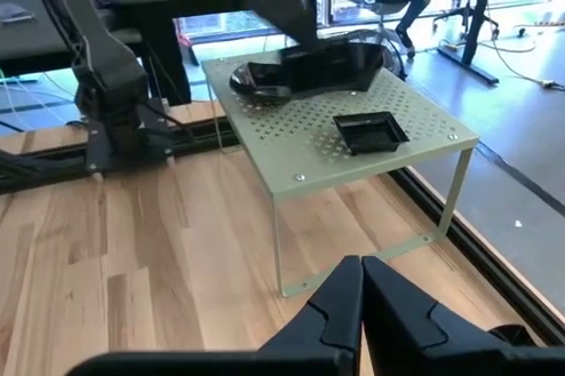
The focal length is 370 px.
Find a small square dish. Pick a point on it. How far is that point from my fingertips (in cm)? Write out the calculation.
Where the fingertips would meet: at (365, 271), depth ≈ 10.9 cm
Small square dish: at (372, 133), depth ≈ 36.8 cm
Forward = object depth − fingertip depth = 36.8 − 10.9 = 25.9 cm
Right of the fingertips ≈ 3.1 cm
Down from the fingertips ≈ -9.3 cm
Straight-line distance = √(forward² + right² + down²) = √(25.9² + 3.1² + (-9.3)²) = 27.7 cm
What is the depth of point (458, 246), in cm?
46.8
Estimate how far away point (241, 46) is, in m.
3.122
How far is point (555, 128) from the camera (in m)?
2.434
